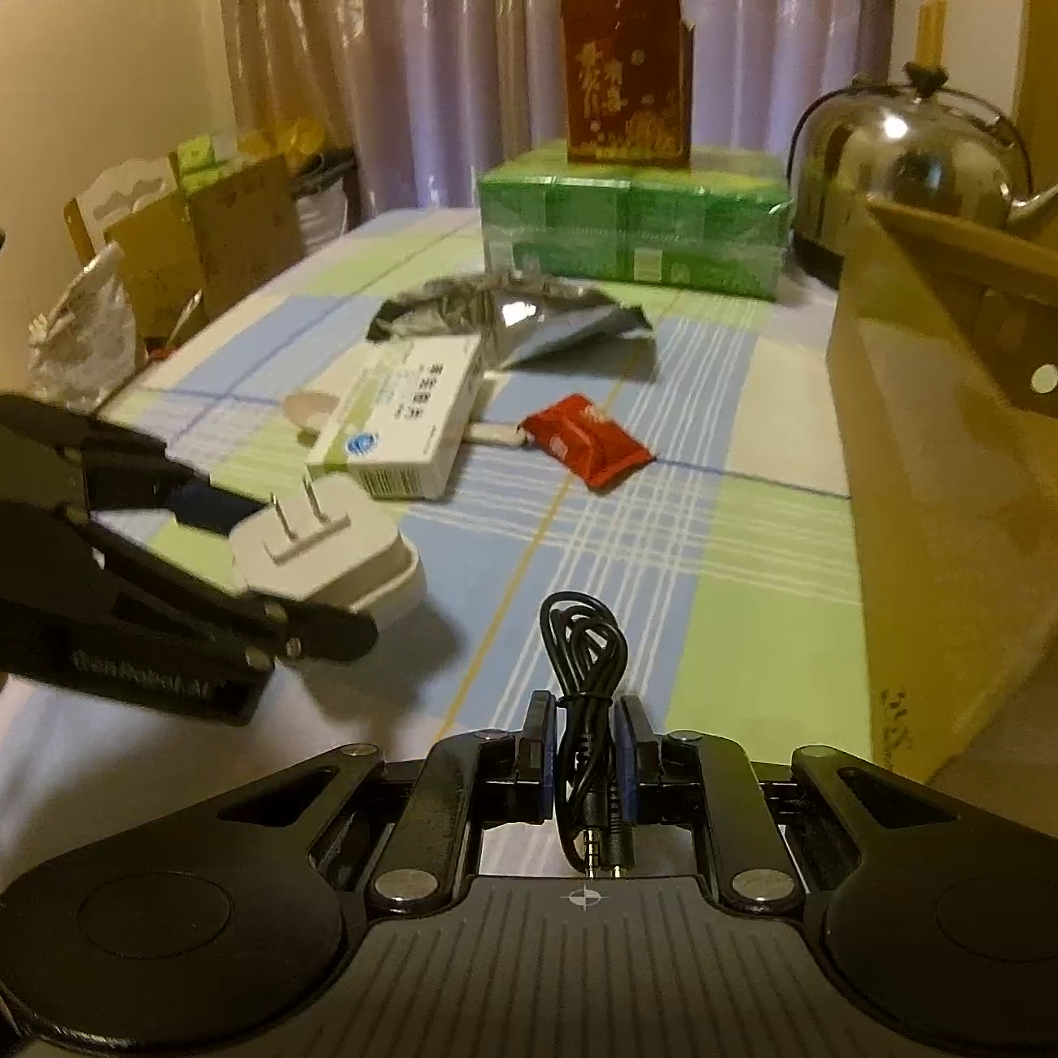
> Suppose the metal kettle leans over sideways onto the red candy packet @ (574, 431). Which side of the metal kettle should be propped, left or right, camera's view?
Left
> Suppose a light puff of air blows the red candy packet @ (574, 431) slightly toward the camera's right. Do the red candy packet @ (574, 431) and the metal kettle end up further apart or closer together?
Closer together
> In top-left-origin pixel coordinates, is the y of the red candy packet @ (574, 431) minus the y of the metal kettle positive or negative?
Positive
